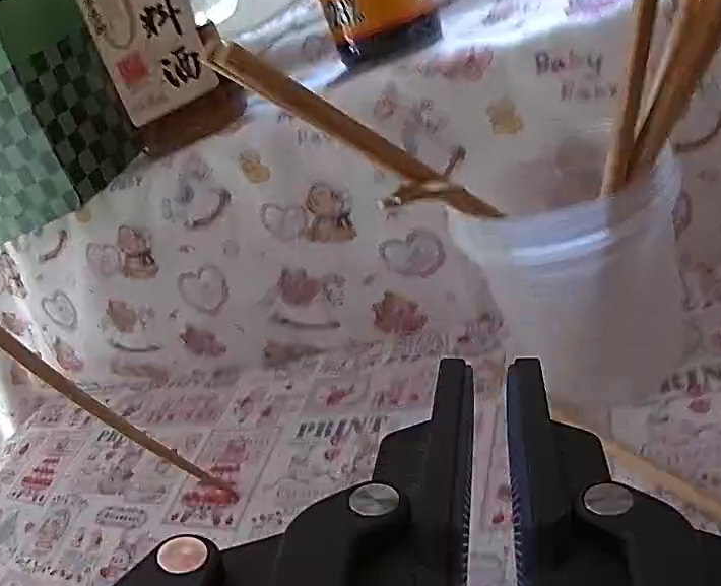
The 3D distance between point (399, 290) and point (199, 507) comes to 6.5 inches.
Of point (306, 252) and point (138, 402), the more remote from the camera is point (138, 402).
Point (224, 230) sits 14.0 inches from the camera.
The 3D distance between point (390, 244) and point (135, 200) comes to 6.2 inches.
